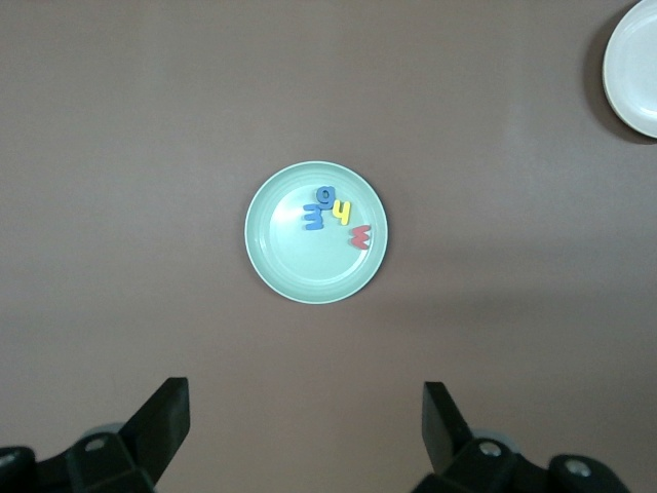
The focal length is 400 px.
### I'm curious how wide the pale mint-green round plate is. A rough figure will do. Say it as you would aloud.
Twenty centimetres.

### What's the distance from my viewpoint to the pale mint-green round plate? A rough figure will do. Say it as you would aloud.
Fifty-eight centimetres.

